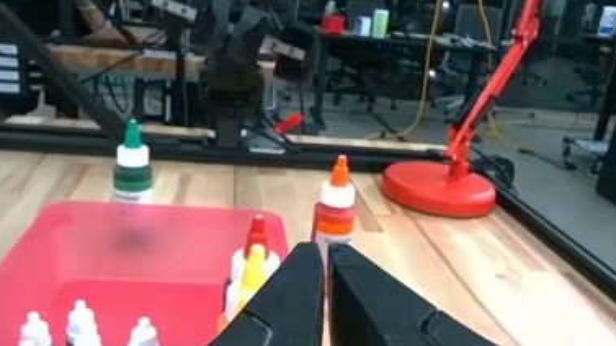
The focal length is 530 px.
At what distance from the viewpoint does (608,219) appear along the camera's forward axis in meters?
2.97

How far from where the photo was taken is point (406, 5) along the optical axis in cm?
367.7

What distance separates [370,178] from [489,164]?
0.19m

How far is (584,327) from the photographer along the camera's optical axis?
1.500 feet

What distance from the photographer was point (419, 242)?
58.3 centimetres

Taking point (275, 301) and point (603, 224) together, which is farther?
point (603, 224)

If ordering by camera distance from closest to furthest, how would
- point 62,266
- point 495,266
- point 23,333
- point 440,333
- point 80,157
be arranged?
point 440,333 < point 23,333 < point 62,266 < point 495,266 < point 80,157

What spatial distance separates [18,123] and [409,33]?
3.21 m

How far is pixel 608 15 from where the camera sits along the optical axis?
3.70m

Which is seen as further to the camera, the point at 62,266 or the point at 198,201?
the point at 198,201

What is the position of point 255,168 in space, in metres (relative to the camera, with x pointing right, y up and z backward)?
(-0.076, 0.006, -0.762)

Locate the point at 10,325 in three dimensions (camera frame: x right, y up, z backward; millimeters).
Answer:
(-188, -96, -323)

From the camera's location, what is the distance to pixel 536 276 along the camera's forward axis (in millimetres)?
537

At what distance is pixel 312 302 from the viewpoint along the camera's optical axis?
7.8 cm

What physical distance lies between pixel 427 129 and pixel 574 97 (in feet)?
4.64

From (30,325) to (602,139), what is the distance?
4211 mm

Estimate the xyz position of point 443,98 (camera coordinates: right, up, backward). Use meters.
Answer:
(1.004, 0.553, -4.041)

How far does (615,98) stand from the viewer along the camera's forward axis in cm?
374.4

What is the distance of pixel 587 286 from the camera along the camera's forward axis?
0.53m

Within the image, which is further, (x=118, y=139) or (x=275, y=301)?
(x=118, y=139)

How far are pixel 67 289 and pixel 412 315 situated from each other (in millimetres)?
408

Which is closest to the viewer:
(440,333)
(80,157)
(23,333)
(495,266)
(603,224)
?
(440,333)

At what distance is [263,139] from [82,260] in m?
0.41
